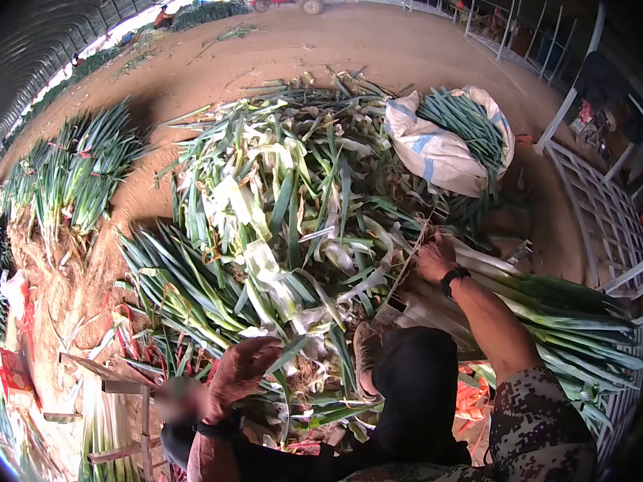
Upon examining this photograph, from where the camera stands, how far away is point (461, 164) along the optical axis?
82.7 cm

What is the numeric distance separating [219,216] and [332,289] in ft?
1.539

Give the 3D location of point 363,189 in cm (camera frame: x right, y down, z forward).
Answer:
(16.4, -19.9, 92.7)

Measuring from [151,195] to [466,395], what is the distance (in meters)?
1.681

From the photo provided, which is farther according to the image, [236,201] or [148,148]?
[148,148]

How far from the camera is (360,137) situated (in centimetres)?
109.2

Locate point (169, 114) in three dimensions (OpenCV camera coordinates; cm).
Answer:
(-116.9, -98.8, 145.4)

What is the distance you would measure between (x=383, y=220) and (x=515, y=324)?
2.215 ft

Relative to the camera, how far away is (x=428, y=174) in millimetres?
968

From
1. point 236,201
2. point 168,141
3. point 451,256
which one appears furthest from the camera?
point 168,141

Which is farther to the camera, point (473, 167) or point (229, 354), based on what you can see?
point (473, 167)

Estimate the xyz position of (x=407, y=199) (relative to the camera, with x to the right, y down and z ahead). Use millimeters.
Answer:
(361, -172, 981)

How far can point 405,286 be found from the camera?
55.2cm

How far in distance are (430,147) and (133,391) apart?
138.1 centimetres

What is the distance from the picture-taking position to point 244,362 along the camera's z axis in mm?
322

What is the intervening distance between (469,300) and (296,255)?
53.2 cm

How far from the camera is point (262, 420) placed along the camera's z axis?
2.055 ft

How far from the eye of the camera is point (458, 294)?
0.381 metres

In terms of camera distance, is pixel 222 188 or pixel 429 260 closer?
pixel 429 260

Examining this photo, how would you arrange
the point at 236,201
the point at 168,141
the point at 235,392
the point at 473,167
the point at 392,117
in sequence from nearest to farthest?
1. the point at 235,392
2. the point at 236,201
3. the point at 473,167
4. the point at 392,117
5. the point at 168,141

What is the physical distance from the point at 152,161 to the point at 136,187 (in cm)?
21.2

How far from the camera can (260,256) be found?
27.54 inches

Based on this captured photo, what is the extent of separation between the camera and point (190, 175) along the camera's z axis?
40.99 inches
